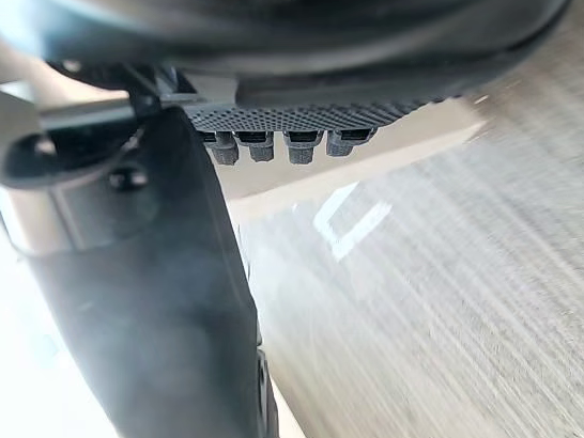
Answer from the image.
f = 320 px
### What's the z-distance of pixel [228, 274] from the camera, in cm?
It's 6.2 centimetres away.

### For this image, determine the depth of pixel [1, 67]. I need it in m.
Roughly 0.139 metres from the viewpoint.

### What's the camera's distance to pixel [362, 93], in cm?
I'd say 6.4 centimetres.

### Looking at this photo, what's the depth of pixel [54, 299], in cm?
It's about 4.8 centimetres away.

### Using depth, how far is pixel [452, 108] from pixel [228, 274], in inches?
roughly 23.6 inches

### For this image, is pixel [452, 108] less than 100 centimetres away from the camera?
Yes.

